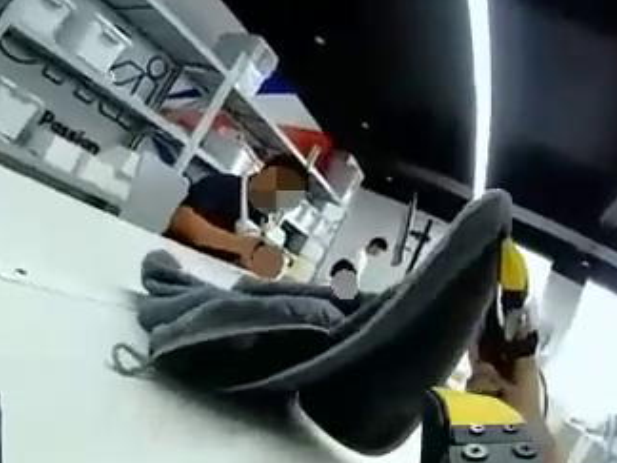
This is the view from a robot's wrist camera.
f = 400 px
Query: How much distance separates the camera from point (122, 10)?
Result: 213.0 centimetres
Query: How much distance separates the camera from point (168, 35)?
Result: 232.5 centimetres
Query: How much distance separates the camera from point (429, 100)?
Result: 367.8 centimetres
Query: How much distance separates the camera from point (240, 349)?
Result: 34.9 centimetres
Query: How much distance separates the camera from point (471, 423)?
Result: 9.4 centimetres
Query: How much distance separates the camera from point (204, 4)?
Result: 292.8 centimetres
